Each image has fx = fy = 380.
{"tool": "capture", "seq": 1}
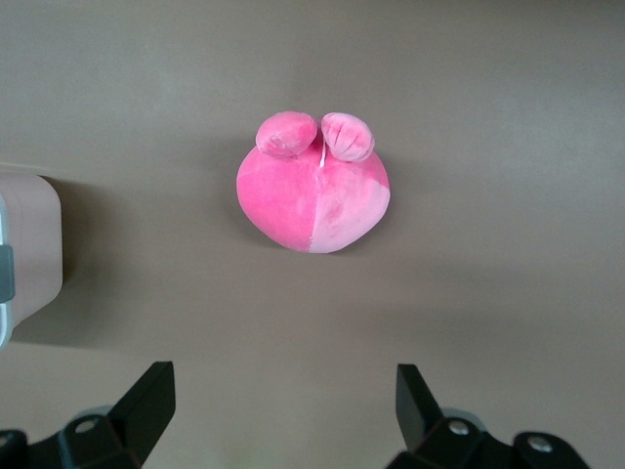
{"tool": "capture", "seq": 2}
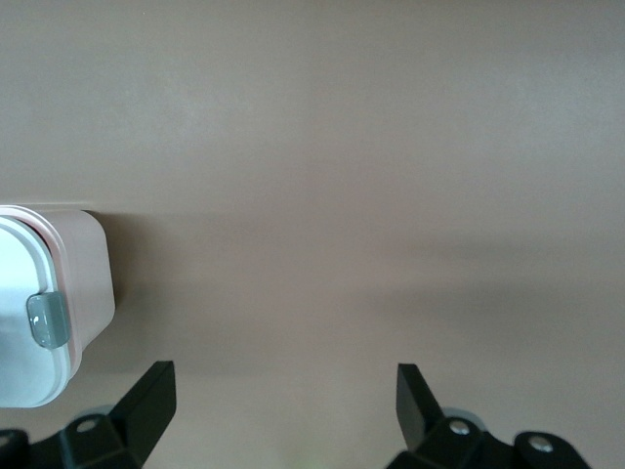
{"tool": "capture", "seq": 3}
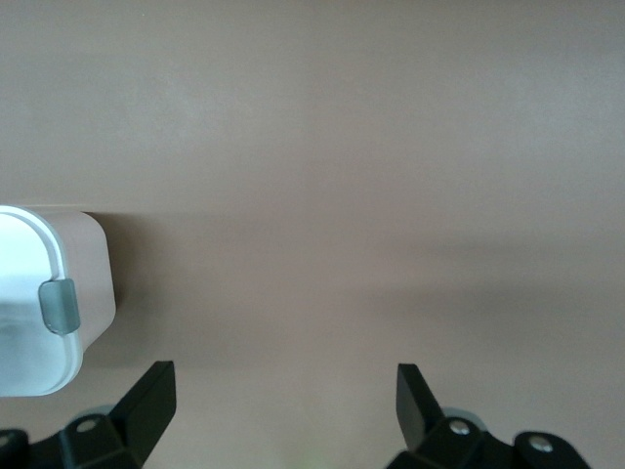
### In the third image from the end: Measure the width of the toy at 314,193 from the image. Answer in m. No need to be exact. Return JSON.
{"result_m": 0.18}

